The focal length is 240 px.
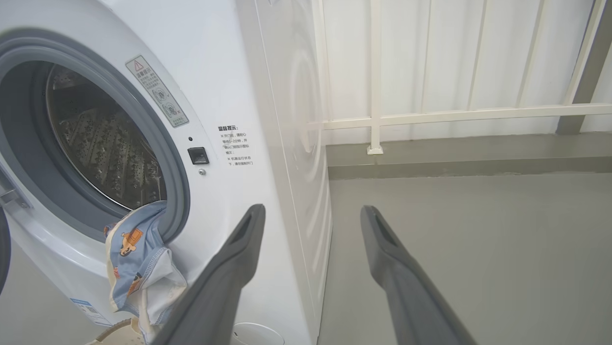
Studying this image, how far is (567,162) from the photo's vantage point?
3.035ft

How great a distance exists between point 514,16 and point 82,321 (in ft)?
5.730

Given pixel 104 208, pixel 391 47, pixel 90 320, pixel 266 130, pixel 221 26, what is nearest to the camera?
pixel 221 26

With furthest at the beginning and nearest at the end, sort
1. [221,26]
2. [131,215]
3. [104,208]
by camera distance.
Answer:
[104,208] > [131,215] > [221,26]

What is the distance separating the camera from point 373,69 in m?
1.064

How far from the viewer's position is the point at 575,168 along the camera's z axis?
925 mm

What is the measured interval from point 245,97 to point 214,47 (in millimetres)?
50

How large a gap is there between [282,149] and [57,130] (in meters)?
0.478

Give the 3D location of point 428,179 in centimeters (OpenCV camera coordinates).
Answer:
(54.0, 3.1, 105.8)

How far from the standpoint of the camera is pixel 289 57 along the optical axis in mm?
356

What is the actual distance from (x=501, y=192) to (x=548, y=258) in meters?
0.335

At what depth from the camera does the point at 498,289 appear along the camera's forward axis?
555mm

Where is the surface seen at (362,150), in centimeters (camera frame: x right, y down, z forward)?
(29.5, -11.0, 126.1)

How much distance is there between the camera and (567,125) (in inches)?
42.06

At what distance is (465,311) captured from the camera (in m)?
0.523

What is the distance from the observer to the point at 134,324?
0.470 m

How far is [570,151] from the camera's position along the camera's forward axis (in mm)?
952

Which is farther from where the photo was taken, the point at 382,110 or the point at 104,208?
the point at 382,110

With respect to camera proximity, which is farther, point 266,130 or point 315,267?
point 315,267

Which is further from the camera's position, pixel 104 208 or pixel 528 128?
pixel 528 128

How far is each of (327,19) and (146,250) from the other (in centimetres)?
104.4

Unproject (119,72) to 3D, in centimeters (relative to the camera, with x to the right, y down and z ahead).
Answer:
(-21.5, -11.5, 28.4)

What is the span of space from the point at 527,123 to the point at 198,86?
4.692 feet
